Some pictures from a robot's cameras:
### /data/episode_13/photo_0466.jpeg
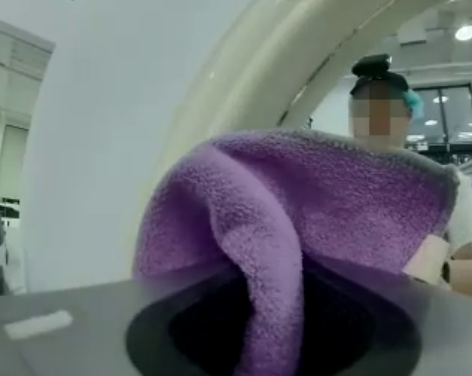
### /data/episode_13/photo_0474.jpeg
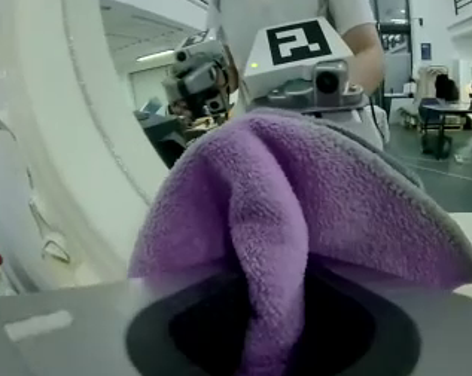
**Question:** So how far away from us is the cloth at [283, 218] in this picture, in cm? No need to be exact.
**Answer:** About 9 cm.

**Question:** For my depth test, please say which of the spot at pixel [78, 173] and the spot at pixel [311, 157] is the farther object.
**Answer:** It would be the spot at pixel [78, 173].

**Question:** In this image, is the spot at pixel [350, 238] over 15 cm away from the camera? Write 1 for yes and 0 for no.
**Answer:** 0

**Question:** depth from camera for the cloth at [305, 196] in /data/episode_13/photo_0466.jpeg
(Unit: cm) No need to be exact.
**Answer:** About 10 cm.

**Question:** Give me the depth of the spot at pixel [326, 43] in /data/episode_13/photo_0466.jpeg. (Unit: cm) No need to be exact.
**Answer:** About 9 cm from the camera.

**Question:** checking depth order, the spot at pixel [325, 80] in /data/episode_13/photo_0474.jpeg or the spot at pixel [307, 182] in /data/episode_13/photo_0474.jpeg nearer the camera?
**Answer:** That's the spot at pixel [307, 182] in /data/episode_13/photo_0474.jpeg.

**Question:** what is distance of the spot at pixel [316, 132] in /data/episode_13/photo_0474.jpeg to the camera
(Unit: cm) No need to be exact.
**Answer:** The depth is 9 cm.

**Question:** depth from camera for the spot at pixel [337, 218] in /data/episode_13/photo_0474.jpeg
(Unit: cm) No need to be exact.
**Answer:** It's roughly 9 cm from the lens.

